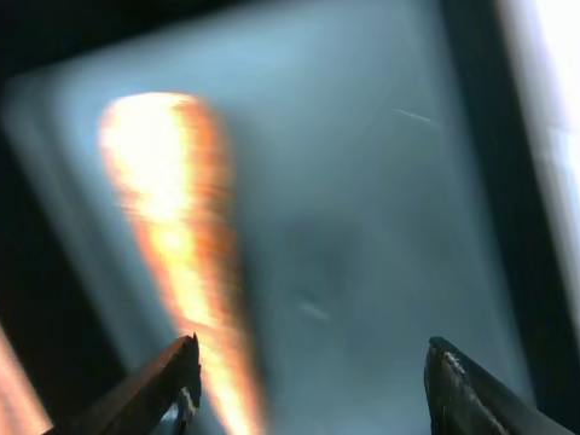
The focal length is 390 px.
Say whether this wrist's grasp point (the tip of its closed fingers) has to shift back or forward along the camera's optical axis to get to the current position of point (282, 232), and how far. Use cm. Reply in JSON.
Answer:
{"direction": "forward", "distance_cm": 7.1}

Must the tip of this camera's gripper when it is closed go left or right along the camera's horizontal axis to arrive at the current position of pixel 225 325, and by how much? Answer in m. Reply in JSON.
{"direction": "left", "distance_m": 0.031}

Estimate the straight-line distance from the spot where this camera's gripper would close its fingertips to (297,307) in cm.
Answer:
7.6

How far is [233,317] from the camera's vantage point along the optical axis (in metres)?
0.17

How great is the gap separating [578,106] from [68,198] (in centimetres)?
21.7

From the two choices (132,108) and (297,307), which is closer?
(132,108)

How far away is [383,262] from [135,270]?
10.4 cm

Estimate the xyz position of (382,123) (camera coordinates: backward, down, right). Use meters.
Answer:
(-0.161, -0.039, 0.039)

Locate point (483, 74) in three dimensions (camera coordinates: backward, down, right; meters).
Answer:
(-0.159, -0.060, 0.082)

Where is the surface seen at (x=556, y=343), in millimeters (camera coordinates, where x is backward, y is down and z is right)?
(-175, 60, 125)

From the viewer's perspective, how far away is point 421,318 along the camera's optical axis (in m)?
0.17

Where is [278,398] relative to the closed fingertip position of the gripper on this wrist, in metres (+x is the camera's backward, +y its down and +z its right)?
(-0.082, 0.048, -0.010)

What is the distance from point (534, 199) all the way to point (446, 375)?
0.13m

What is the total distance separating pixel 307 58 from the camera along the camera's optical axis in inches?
6.15

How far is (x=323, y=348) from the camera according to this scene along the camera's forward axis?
17.5cm

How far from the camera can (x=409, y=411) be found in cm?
18.1

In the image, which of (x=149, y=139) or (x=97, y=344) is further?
(x=97, y=344)

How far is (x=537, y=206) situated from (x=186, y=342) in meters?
0.16

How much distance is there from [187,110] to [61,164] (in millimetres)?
55

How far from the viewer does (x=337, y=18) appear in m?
0.15

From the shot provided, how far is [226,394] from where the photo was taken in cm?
16.5

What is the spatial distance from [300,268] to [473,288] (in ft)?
0.26

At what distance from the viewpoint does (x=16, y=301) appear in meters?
0.16

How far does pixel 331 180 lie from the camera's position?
16.4 cm

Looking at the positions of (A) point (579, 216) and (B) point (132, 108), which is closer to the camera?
(B) point (132, 108)
